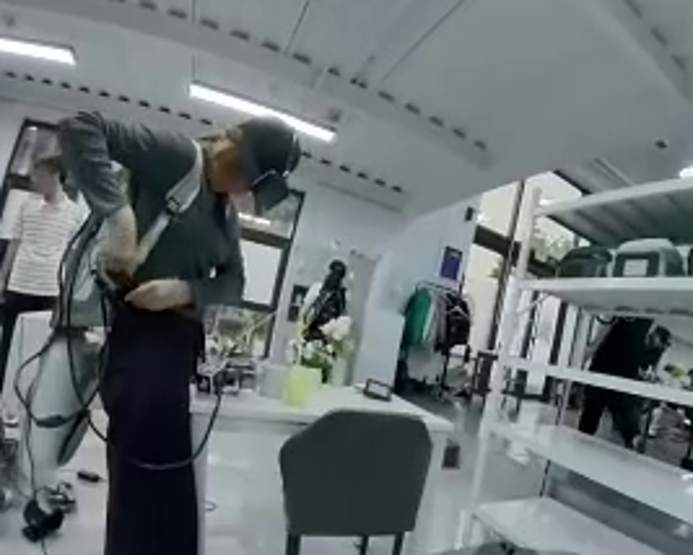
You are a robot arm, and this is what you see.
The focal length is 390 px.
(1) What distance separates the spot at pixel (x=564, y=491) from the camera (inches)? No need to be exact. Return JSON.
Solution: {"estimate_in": 74}
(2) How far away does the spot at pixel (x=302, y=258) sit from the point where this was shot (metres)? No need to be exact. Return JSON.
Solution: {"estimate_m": 4.70}
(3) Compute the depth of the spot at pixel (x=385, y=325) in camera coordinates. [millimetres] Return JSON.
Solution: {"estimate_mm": 4741}
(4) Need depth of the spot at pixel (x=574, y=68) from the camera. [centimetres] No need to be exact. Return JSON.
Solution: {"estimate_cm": 213}
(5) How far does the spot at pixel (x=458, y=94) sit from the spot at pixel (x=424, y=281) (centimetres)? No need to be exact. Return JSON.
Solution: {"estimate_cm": 288}
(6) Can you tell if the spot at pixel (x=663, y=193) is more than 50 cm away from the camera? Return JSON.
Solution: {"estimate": true}
